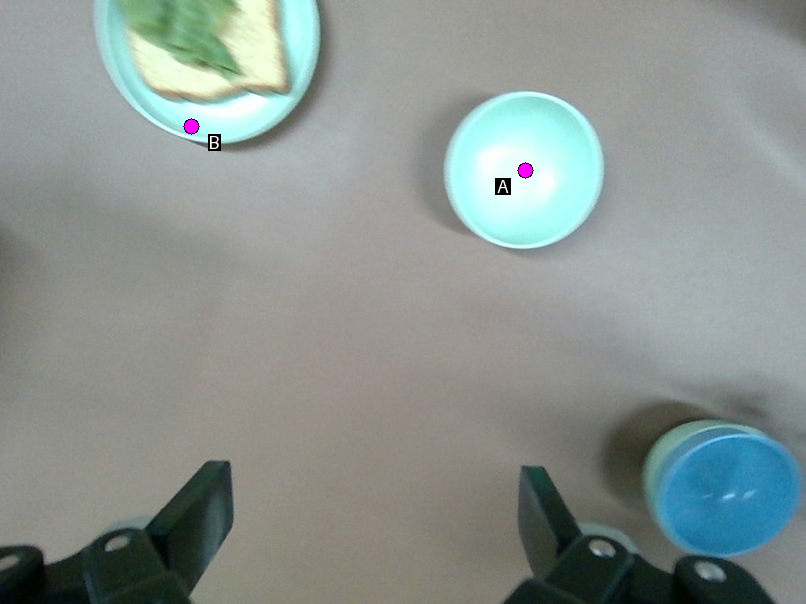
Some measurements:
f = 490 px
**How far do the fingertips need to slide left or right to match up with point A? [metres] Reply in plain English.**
The arm's lateral step to align the jaws with point A is 0.125 m to the right.

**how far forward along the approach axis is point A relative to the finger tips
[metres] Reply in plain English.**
The forward offset of point A from the gripper's fingertips along the tool axis is 0.323 m.

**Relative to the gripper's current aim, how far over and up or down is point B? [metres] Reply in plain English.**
Along its own axes, the gripper should go toward point B by 0.200 m to the left and 0.210 m up.

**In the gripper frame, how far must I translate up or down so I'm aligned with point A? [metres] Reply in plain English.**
In the tool frame, point A's up/down displacement from the approach line is 0.167 m up.

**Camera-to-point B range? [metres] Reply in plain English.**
Measured from the camera, point B is 0.471 m away.

